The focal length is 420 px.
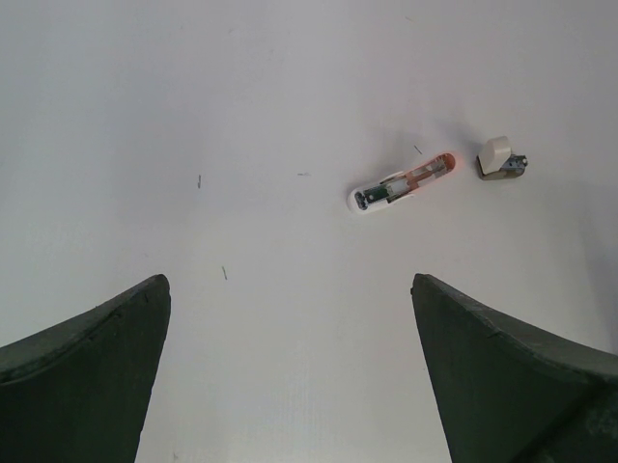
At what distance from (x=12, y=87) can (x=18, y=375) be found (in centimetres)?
38.1

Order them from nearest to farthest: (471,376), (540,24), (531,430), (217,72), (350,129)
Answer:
(531,430) → (471,376) → (217,72) → (350,129) → (540,24)

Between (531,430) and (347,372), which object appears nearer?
(531,430)

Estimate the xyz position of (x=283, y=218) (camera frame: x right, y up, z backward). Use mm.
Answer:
(-25, 12, -392)

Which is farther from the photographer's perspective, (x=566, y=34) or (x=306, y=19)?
(x=566, y=34)

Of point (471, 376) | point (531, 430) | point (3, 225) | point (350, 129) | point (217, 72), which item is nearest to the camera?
point (531, 430)

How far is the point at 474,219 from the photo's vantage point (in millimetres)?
456

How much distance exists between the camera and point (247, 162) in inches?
15.54

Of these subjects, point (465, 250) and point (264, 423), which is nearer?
point (264, 423)

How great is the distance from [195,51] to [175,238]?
191mm

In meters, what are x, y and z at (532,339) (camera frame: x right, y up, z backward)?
(0.047, -0.023, -0.088)

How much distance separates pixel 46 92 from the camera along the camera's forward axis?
35.6cm

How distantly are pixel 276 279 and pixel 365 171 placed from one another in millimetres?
147

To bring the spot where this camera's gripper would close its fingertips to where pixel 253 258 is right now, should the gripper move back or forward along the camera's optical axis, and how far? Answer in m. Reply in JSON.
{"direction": "forward", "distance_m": 0.225}

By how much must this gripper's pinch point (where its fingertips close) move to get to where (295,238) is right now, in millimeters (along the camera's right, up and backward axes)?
(-6, 12, -241)

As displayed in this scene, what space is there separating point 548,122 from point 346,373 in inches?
15.90

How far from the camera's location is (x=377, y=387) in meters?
0.378

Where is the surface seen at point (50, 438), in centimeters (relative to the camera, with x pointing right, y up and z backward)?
(-4.8, -3.8, -7.4)

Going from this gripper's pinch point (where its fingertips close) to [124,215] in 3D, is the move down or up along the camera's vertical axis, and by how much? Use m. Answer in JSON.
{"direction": "up", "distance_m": 0.032}

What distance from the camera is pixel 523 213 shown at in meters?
0.478

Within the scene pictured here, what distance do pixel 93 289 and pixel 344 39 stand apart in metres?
0.363

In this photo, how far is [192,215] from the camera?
367 mm

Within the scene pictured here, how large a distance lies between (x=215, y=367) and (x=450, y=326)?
0.884ft

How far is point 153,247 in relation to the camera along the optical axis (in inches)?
13.79

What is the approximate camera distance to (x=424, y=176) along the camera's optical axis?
40.5cm

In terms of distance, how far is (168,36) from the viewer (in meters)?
0.403

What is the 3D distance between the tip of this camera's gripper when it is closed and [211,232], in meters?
0.234
